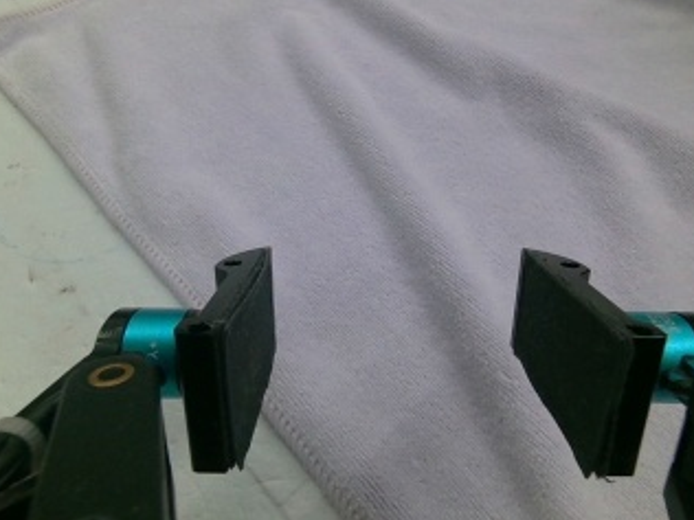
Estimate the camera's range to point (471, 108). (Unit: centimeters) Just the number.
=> 21.4
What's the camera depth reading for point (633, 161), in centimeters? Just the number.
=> 20.4
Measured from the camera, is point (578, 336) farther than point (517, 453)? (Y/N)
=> N.
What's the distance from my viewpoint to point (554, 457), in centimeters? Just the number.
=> 14.0
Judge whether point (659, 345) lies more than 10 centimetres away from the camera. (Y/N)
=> N.
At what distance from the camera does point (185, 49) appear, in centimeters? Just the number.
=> 23.1
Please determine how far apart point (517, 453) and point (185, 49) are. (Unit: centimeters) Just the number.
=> 22.5
